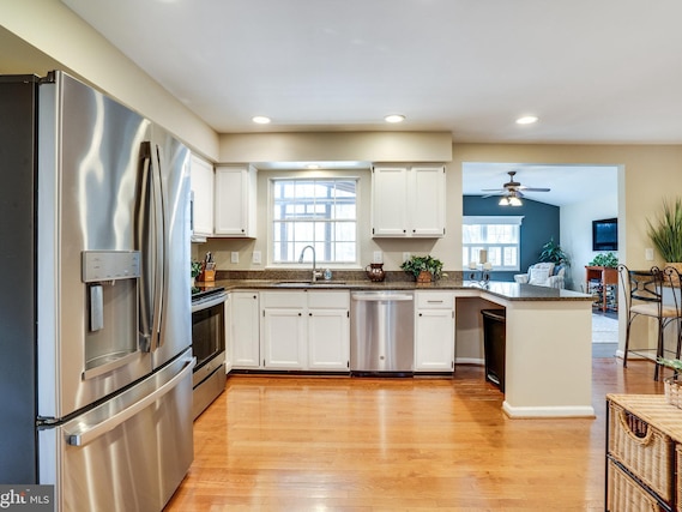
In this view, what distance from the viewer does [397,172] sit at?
3.74 m

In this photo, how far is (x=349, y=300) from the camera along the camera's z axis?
351 centimetres

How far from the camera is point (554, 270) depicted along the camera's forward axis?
869cm

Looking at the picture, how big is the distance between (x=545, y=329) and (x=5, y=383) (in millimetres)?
2983

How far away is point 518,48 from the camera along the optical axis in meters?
2.13

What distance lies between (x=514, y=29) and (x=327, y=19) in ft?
3.39

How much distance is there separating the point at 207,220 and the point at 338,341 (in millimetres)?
1821

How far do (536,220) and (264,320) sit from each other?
8.40 meters

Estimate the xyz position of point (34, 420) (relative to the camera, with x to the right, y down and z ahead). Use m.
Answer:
(-0.98, 0.53, 1.18)

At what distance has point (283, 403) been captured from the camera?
116 inches

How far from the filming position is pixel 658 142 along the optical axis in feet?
12.8

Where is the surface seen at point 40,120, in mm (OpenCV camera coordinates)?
(-950, -428, 1170)

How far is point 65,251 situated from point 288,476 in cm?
157

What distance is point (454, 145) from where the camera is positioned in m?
4.03

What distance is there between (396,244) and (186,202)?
8.33 ft

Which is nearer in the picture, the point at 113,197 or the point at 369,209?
the point at 113,197

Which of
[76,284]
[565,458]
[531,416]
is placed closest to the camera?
[76,284]

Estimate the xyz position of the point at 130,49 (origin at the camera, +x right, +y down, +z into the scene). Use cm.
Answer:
(-128, -125, 222)

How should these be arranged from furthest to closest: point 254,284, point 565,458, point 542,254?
point 542,254 → point 254,284 → point 565,458

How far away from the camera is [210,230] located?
3.78 meters

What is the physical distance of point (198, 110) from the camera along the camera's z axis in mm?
3194

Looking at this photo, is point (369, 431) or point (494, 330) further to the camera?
point (494, 330)

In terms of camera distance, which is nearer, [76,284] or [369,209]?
[76,284]
